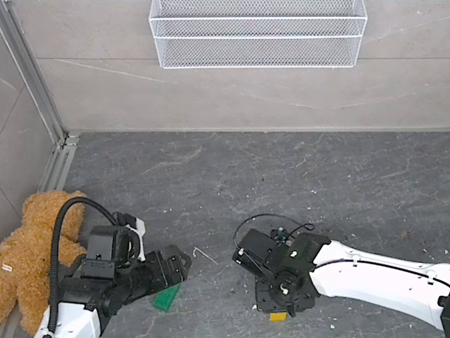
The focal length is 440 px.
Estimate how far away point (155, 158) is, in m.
1.183
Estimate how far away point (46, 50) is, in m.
1.070
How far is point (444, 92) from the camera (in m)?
1.180
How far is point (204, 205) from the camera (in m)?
1.080
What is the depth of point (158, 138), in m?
1.231
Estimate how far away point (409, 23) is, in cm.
102.0
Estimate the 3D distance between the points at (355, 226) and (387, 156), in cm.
25.1
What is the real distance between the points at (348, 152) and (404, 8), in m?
0.380
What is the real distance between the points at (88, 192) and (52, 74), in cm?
31.4
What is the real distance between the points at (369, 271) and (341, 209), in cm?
52.7
